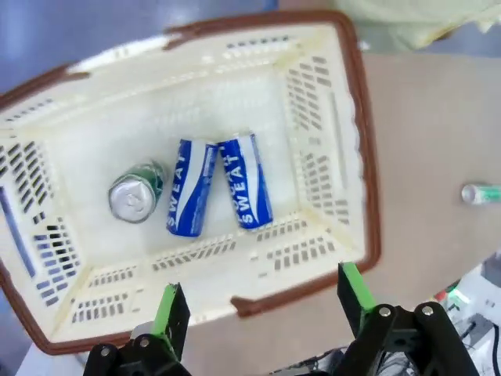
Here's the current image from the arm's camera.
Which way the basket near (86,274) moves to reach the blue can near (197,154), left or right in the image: right.
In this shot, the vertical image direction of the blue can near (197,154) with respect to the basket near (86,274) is up.
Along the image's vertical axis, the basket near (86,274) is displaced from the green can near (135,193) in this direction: down.
